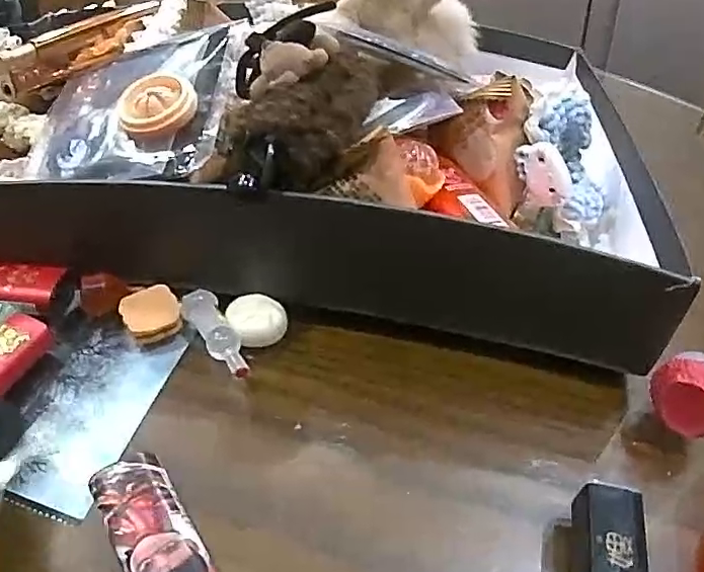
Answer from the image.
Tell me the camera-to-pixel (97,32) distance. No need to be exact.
228 millimetres
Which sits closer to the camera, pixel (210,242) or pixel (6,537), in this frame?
pixel (6,537)
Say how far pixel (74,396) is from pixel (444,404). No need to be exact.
107 millimetres
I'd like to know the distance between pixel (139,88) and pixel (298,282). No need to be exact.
79 millimetres
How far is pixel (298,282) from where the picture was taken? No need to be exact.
183 millimetres
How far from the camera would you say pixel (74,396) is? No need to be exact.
166 millimetres
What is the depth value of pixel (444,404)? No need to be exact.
174 millimetres
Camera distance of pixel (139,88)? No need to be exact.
182 millimetres
